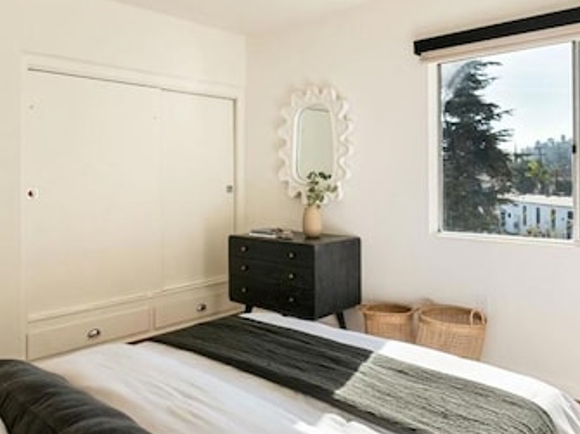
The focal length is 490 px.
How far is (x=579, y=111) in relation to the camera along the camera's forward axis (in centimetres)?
253

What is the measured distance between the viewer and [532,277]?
2691 mm

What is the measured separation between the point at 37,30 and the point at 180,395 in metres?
2.78

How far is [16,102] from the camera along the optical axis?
327 centimetres

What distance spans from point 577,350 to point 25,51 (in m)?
3.72

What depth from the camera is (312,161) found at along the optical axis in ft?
12.7

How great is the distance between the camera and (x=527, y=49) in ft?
8.77

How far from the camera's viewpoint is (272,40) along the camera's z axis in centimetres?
411

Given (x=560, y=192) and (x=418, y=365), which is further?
(x=560, y=192)

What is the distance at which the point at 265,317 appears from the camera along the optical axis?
237 centimetres

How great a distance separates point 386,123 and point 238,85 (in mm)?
1555

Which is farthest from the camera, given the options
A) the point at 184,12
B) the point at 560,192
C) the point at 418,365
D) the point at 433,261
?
the point at 184,12

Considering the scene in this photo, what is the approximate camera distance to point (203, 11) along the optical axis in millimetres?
3715

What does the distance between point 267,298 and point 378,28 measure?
205cm

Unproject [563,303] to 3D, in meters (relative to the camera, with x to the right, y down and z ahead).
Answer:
(1.52, 0.48, 2.58)

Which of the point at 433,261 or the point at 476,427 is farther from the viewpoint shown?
the point at 433,261

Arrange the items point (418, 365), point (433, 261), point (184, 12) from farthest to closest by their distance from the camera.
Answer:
point (184, 12) → point (433, 261) → point (418, 365)

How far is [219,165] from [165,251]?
0.83 m

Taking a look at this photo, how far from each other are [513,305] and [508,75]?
140 cm

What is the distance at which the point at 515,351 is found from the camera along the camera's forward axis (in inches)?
110

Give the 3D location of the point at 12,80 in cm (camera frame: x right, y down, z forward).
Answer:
(-166, -85, 324)

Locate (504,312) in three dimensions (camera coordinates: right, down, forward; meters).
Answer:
(1.28, 0.57, 2.82)
